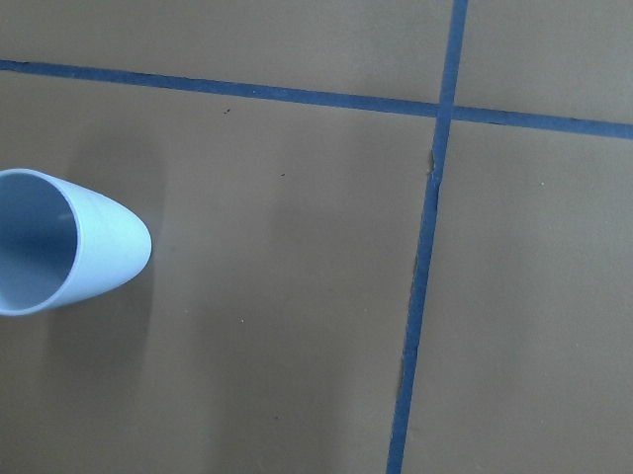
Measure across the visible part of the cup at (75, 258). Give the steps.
Physical size: about 6.6 cm
Edges: (75, 185), (75, 301)
Size in the image = 301 - 185 = 116 px
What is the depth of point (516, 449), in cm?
31.0
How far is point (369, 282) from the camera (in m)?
0.326
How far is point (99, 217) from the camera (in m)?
0.261
